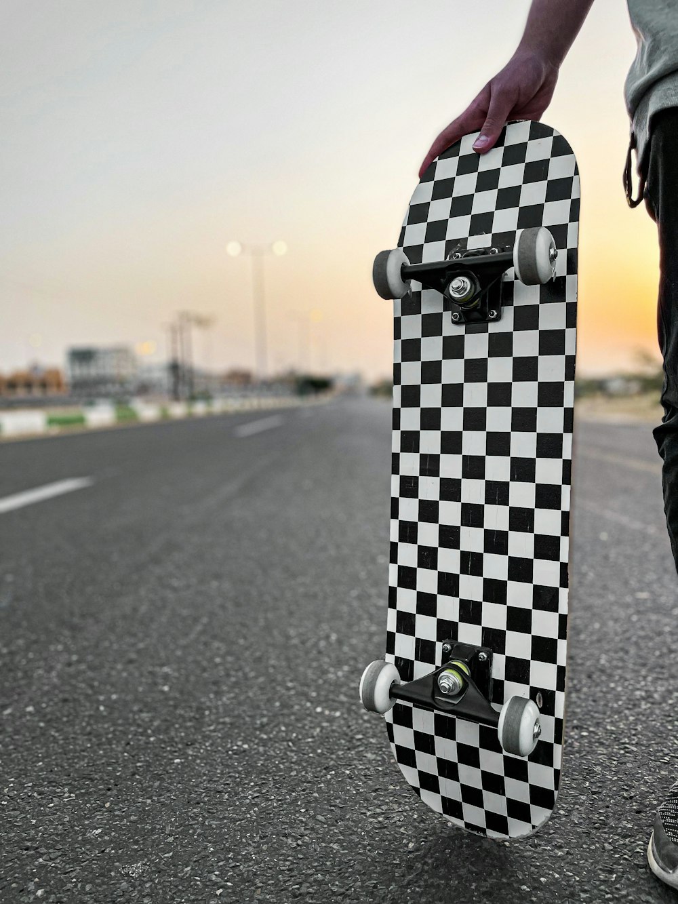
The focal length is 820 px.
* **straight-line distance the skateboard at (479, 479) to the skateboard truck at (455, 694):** 23.4 cm
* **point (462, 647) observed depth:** 90.9 cm
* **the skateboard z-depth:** 90.9 cm
